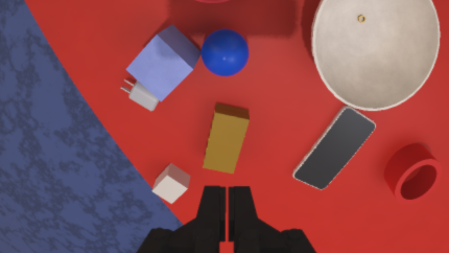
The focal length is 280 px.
<question>Tell me how much farther the gripper must advance to line up with the ball. (in m) Roughly is fine.</question>
<answer>0.21</answer>
<question>Compute the distance between the fingertips and the block at column 226, row 138. (in m) Roughly is fine.</question>
<answer>0.26</answer>
<question>Tell me the horizontal and vertical moves to align the end effector with the block at column 165, row 62. (in m) Roughly is fine.</question>
<answer>left: 0.06, up: 0.00</answer>
<question>How much space is there between your fingertips and the bowl at column 377, row 44 in m? Roughly is fine.</question>
<answer>0.33</answer>
<question>how far do I still have to push forward to be even with the plug
(in m) Roughly is fine.</question>
<answer>0.24</answer>
<question>Find the offset of point column 247, row 25 from the fingertip point, expressed in the gripper frame. (in m) Roughly is fine.</question>
<answer>right: 0.03, up: 0.03, forward: 0.26</answer>
<question>Distance from the end of the fingers to the block at column 171, row 183, please. (in m) Roughly is fine.</question>
<answer>0.31</answer>
